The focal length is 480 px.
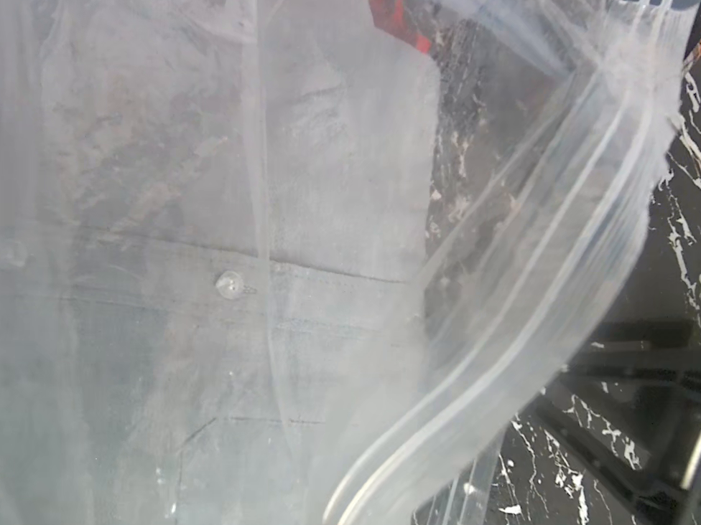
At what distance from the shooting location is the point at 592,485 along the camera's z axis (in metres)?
0.30

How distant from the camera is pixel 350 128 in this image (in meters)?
0.27

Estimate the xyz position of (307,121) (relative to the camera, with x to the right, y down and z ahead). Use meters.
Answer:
(-0.024, -0.069, 0.261)

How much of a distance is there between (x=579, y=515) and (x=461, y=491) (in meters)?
0.09

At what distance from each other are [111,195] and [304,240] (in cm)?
9.3

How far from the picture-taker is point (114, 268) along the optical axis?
0.706ft

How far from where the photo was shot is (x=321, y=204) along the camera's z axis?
25.5 centimetres

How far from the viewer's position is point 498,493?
27.7 centimetres

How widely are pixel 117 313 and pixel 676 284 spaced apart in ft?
1.25

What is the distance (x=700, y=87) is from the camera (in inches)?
17.07

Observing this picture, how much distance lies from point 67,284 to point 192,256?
55 mm

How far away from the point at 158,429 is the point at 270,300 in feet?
0.25

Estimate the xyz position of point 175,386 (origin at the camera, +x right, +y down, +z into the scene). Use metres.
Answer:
(-0.081, 0.054, 0.214)

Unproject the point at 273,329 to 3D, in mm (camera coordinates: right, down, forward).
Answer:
(-39, 32, 235)

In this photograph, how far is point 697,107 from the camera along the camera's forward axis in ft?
1.40

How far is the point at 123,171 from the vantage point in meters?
0.23

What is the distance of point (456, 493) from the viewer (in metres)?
0.27
